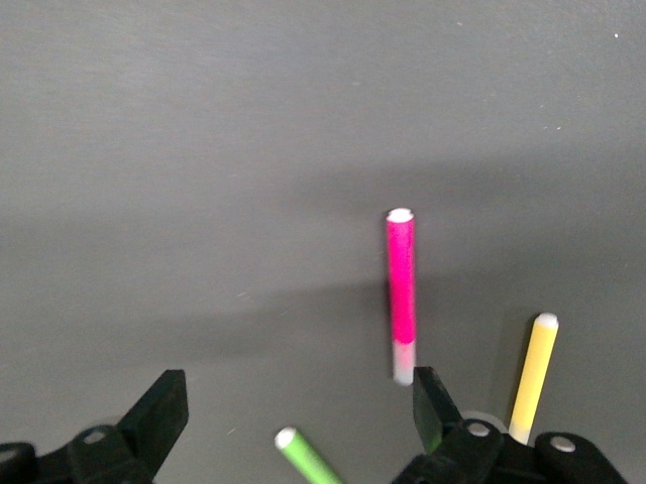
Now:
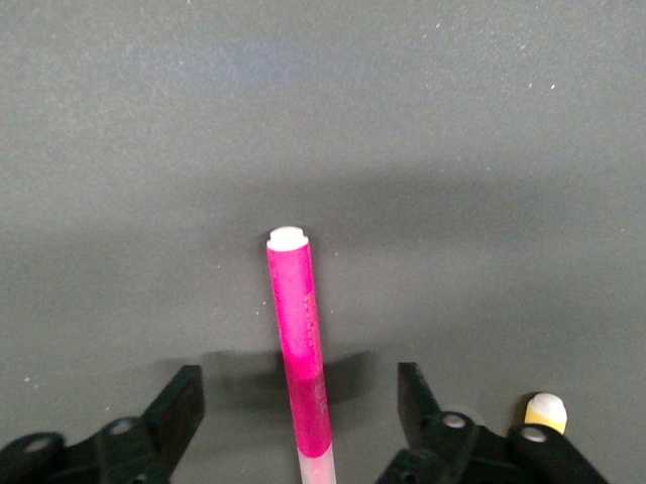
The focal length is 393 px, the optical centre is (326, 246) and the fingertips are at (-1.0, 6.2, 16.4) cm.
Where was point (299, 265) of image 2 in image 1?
[406, 231]
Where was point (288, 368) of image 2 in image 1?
[392, 295]
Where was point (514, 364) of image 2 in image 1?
[527, 294]
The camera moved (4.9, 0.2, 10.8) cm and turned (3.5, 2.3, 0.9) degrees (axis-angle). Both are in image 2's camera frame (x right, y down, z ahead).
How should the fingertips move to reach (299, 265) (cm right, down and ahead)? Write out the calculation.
Match in image 1: (406, 231)
Lens distortion: small
Corrected for the turn = (406, 231) rotated by (-3.5, -2.3, -0.9) degrees = (390, 254)
Shift in x = 390 - 299 = 91 px
Pixels from centre = 390 - 326 = 64 px
Depth = (focal length · move right - pixels from centre · move ahead) / shift = (393 · 4.9 - 64 · 10.8) / 91 = (1925.7 - 691.2) / 91 = 1234.5 / 91 = 13.6 cm
Right of the camera = (x - centre x) · depth / focal length = (299 - 326) · 13.6 / 393 = -0.9 cm
Down from the camera = (y - centre y) · depth / focal length = (265 - 246) · 13.6 / 393 = 0.7 cm
From the fingertips = (right, down, depth) - fingertips = (-0.9, 0.7, 13.6) - (-1.0, 6.2, 16.4) = (0.1, -5.5, -2.8) cm
Is that point where the fingertips would close? no
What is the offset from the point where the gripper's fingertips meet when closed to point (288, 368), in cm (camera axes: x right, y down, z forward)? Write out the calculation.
Match in image 1: (392, 295)
Lens distortion: small
Corrected for the turn = (392, 295) rotated by (-3.5, -2.3, -0.9) degrees = (377, 318)
Shift in x = 377 - 288 = 89 px
Pixels from centre = 377 - 326 = 51 px
Depth = (focal length · move right - pixels from centre · move ahead) / shift = (393 · 4.9 - 51 · 10.8) / 89 = (1925.7 - 550.8) / 89 = 1374.9 / 89 = 15.4 cm
Right of the camera = (x - centre x) · depth / focal length = (288 - 326) · 15.4 / 393 = -1.5 cm
Down from the camera = (y - centre y) · depth / focal length = (368 - 246) · 15.4 / 393 = 4.8 cm
From the fingertips = (right, down, depth) - fingertips = (-1.5, 4.8, 15.4) - (-1.0, 6.2, 16.4) = (-0.5, -1.4, -1.0) cm
Is that point where the fingertips would close? maybe
